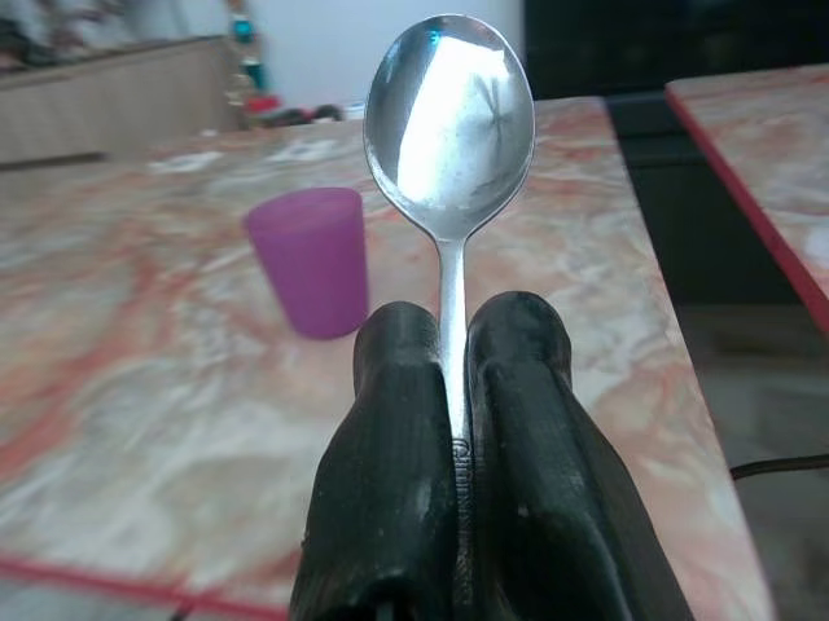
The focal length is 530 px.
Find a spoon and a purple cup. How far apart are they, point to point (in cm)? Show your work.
Spoon: pixel (451, 117), depth ≈ 11.8 cm
Purple cup: pixel (308, 259), depth ≈ 26.7 cm
Offset in the image plane ≈ 6.6 cm
Depth offset = 26.7 - 11.8 = 14.9 cm
Straight-line distance = √(offset in the image plane² + depth offset²) = √(6.6² + 14.9²) = 16.3 cm
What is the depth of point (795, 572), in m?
0.767
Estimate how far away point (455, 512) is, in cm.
6.1
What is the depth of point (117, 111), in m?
0.959
